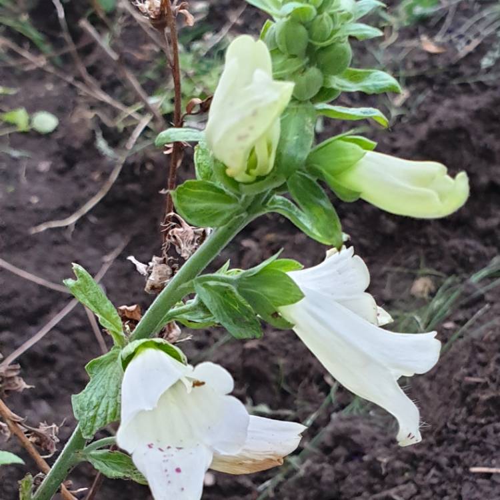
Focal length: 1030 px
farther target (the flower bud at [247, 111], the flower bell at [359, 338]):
The flower bell
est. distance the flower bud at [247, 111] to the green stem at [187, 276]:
6.2 cm
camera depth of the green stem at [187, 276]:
27.1 cm
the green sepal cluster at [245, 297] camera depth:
26.7 cm
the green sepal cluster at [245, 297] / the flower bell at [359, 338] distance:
3.1 cm
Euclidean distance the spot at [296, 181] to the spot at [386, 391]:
5.8 cm
